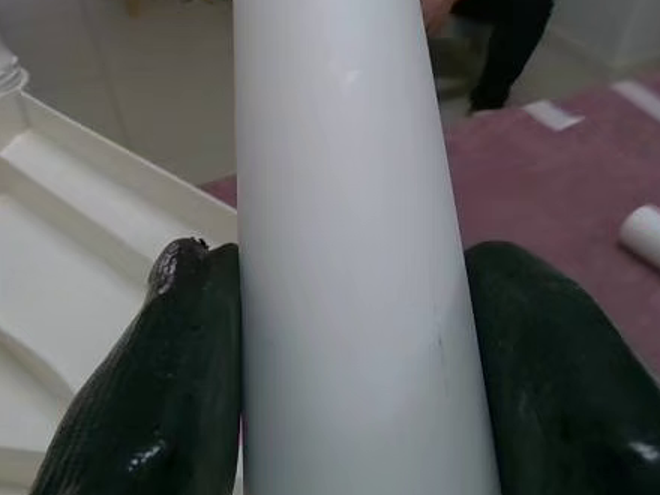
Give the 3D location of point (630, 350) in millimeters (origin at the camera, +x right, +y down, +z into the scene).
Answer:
(32, 11, 66)

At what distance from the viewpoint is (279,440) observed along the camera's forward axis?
0.077 m

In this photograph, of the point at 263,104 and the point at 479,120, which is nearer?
the point at 263,104

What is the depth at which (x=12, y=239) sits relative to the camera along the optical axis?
0.333 meters

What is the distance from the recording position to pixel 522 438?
69 millimetres

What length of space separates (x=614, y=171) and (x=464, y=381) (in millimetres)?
412

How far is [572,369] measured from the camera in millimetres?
64

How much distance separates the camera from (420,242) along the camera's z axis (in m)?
0.082

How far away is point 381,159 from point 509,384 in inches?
1.35

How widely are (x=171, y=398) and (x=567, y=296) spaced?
47 mm

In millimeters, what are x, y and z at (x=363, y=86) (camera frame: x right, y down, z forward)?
(5, -24, 89)

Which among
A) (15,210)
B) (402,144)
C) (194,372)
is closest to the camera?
(194,372)

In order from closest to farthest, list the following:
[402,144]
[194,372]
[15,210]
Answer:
[194,372], [402,144], [15,210]

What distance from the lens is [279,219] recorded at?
0.085 m

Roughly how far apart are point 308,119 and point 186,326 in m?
0.035

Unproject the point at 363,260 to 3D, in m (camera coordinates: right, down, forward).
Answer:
(0.004, 0.002, 0.080)

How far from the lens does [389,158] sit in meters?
0.086

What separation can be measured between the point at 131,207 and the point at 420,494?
1.009 ft

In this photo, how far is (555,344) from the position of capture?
0.067 meters

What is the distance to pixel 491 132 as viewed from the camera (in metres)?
0.467

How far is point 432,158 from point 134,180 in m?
0.288

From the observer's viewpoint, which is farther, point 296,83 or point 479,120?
point 479,120
